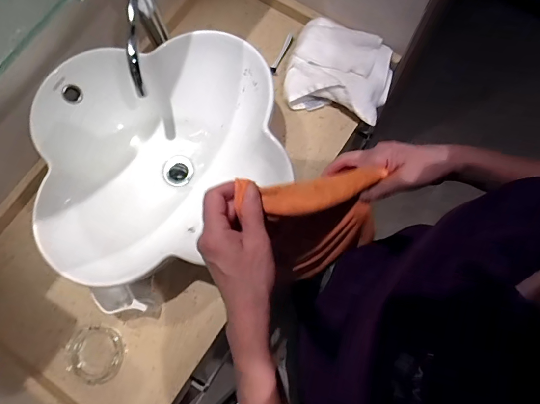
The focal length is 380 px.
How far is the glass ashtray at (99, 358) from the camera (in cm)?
72.9
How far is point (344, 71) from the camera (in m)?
0.81
